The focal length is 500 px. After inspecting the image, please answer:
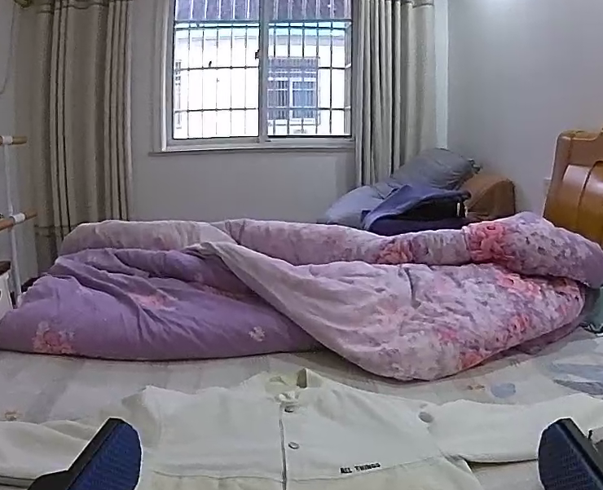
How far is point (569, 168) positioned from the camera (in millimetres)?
2006

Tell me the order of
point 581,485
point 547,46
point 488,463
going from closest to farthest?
point 581,485 → point 488,463 → point 547,46

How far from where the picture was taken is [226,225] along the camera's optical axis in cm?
180.1

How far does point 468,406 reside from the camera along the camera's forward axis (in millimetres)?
872

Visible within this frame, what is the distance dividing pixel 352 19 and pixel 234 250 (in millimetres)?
2846

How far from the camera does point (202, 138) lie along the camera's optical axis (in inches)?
141.11

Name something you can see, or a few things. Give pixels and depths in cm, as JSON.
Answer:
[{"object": "rumpled purple floral quilt", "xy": [340, 296], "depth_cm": 117.2}]

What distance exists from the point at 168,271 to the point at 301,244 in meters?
0.44

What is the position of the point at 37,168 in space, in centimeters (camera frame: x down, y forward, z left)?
(-56.4, 315.9, 186.3)

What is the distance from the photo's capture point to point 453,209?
8.695 ft

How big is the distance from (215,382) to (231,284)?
357 millimetres

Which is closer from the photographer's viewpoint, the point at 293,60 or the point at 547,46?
the point at 547,46

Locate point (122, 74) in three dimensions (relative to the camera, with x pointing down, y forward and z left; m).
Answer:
(-1.184, 3.170, 1.238)

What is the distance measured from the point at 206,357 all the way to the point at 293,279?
0.922 ft

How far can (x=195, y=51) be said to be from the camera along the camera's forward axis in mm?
3462

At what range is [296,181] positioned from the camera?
364.8 cm

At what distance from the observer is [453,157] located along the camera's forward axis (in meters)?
3.19

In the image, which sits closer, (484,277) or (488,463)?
(488,463)
